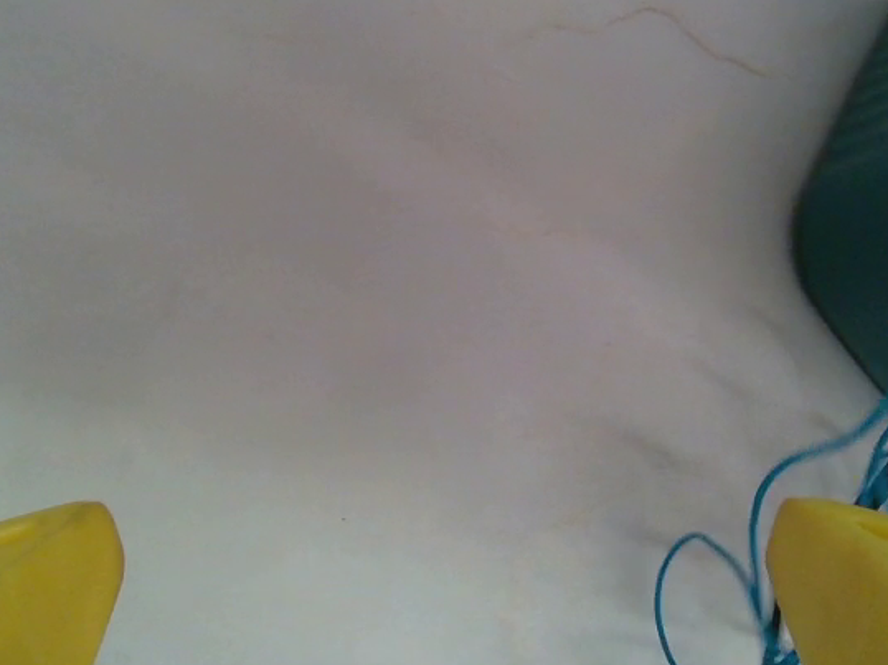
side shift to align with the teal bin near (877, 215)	0.157 m right.
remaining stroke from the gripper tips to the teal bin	0.151 m.
